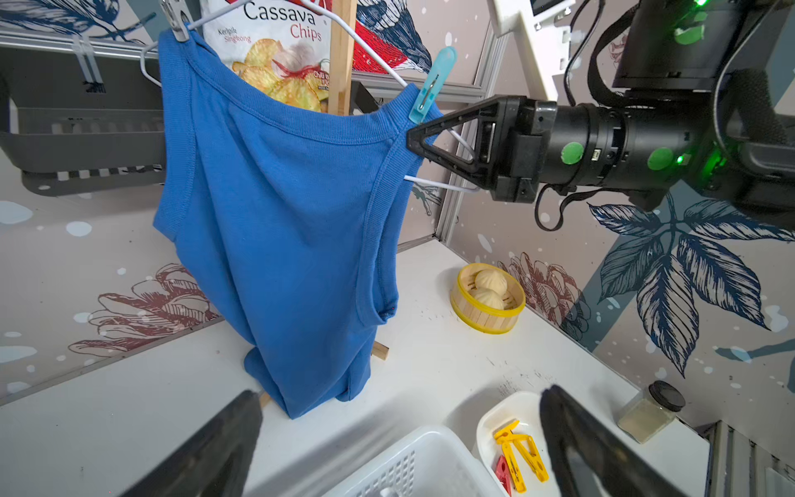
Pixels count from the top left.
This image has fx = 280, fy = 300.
In a depth map from this camera where larger values mean farther, would the small jar near (650, 411) have a smaller value than the light blue-teal clothespin near (445, 59)?
no
Does the small jar near (650, 411) fall short of being as close to the camera as the light blue-teal clothespin near (445, 59)?
yes
Ranked by vertical place in the image, with rank 1 nearest the top edge, which of the light blue-teal clothespin near (445, 59) or the small jar near (650, 411) has the higher-numbered rank?
the small jar
If the small jar near (650, 411) were pushed toward the left edge of the photo, would it get horizontally farther from the light blue-teal clothespin near (445, 59)?
no
Slicing the image top to bottom at a point between the small jar near (650, 411) and the light blue-teal clothespin near (445, 59), would the light blue-teal clothespin near (445, 59) be in the left or right half?
left
